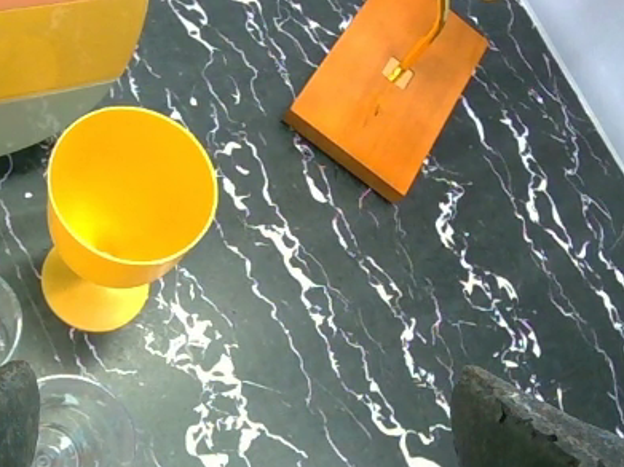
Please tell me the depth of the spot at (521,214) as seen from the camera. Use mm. 667 mm
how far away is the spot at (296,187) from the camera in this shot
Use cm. 57.2 cm
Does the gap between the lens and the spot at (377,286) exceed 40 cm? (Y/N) Y
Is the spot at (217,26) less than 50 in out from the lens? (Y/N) Y
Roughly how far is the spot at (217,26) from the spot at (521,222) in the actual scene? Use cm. 32.7 cm
